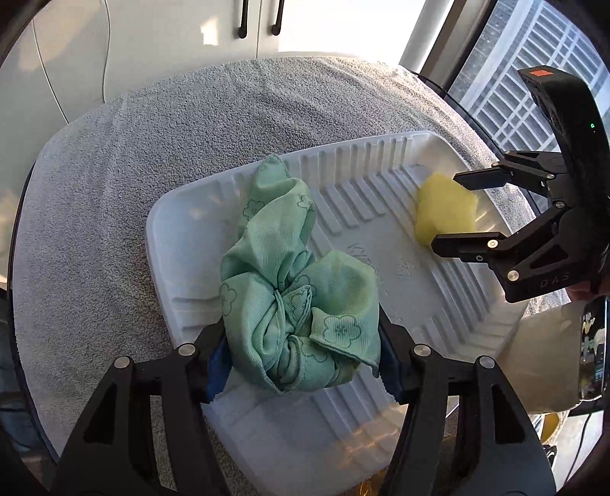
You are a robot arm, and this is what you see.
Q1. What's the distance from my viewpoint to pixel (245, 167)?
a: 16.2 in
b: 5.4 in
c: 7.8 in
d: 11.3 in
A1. b

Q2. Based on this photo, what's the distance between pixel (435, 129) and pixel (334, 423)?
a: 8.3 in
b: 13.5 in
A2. b

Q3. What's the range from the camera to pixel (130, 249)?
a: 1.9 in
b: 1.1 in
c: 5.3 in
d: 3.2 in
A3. c

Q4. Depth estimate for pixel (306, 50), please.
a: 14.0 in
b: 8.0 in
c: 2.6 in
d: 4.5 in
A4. a

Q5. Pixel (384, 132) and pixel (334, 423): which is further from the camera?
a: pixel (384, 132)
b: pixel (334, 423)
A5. a

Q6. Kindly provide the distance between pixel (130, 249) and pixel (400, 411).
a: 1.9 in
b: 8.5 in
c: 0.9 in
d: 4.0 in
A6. b

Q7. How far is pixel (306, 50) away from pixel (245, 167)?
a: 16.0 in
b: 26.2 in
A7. a

